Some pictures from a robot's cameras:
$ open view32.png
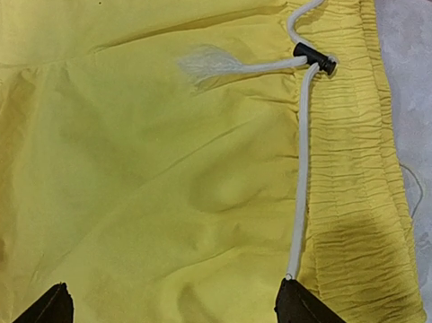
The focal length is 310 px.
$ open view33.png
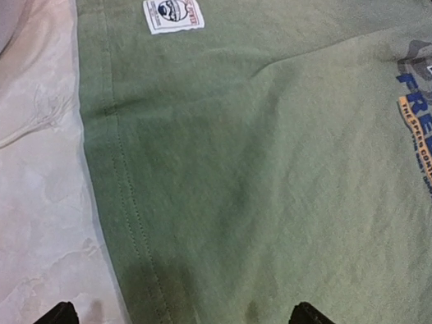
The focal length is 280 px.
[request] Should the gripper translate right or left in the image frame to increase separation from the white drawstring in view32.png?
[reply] Left.
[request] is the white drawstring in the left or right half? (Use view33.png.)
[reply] Left.
